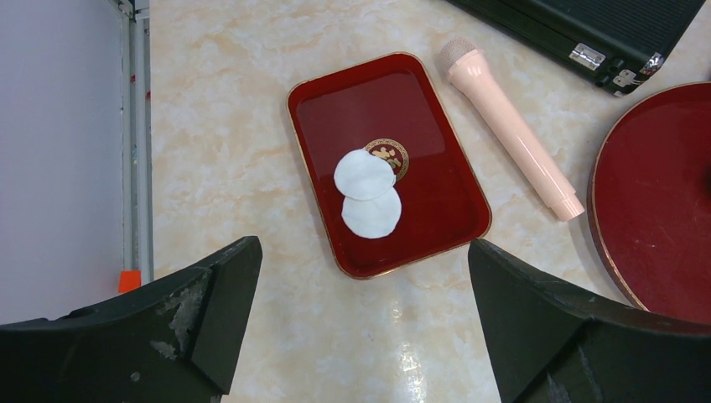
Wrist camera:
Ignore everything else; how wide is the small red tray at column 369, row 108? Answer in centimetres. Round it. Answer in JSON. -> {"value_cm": 17}
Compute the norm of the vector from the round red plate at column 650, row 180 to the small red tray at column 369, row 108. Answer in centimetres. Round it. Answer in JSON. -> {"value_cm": 32}
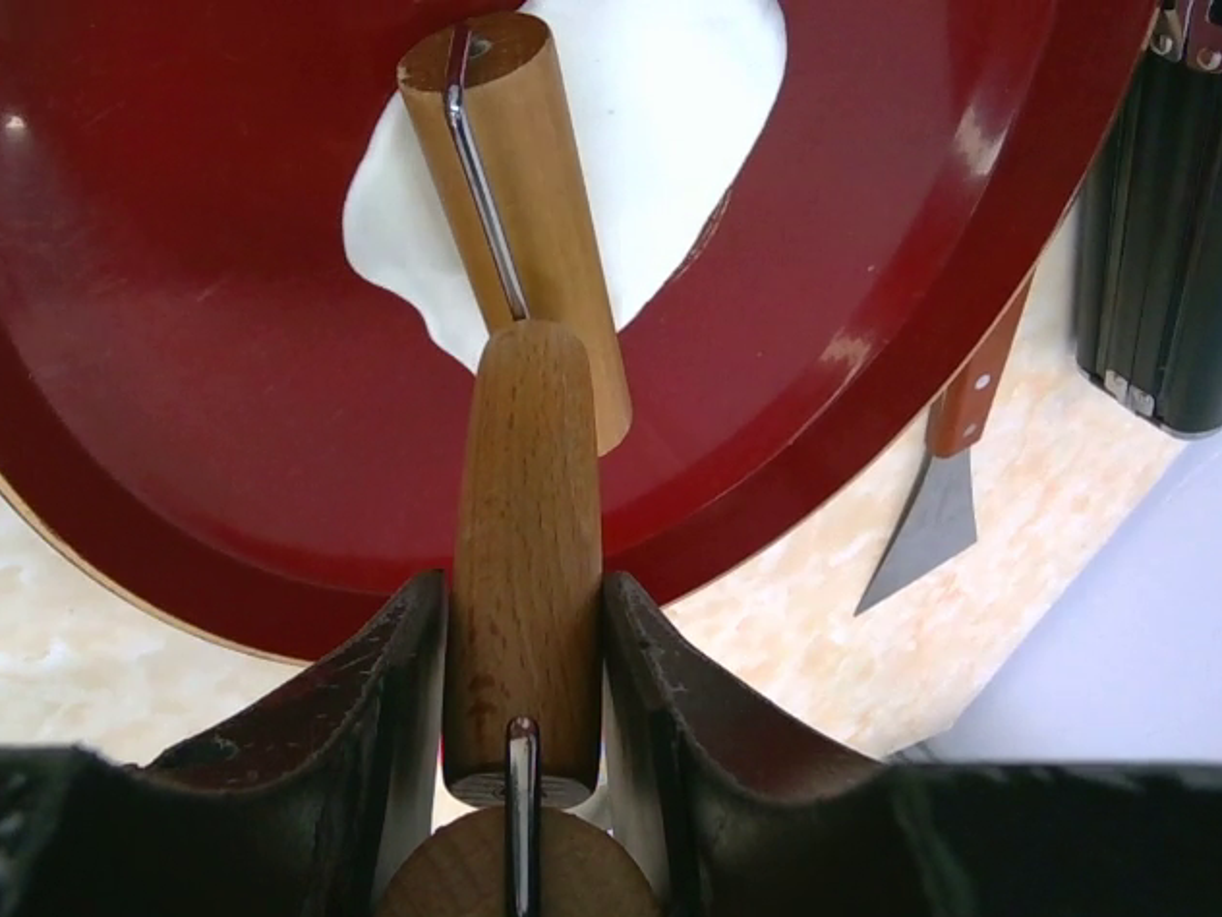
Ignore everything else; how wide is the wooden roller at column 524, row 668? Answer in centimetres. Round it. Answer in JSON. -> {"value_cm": 2}
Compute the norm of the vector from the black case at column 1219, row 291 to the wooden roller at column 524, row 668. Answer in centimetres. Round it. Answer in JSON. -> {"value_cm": 28}
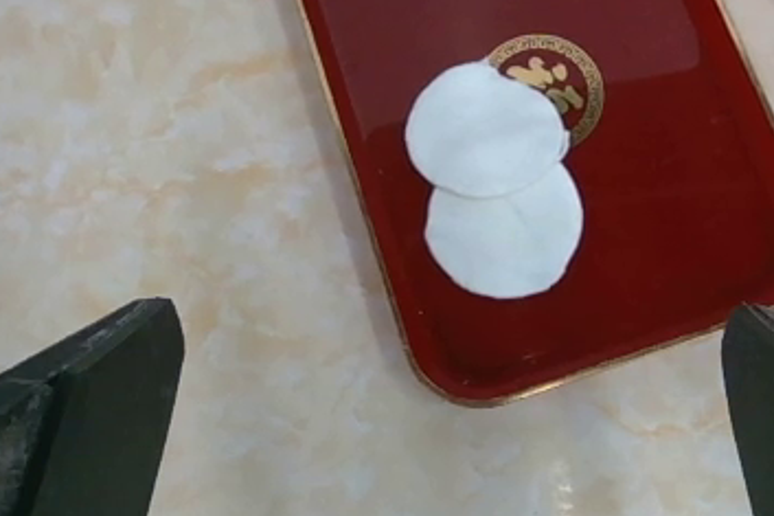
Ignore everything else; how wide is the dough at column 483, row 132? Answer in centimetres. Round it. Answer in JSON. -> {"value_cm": 6}
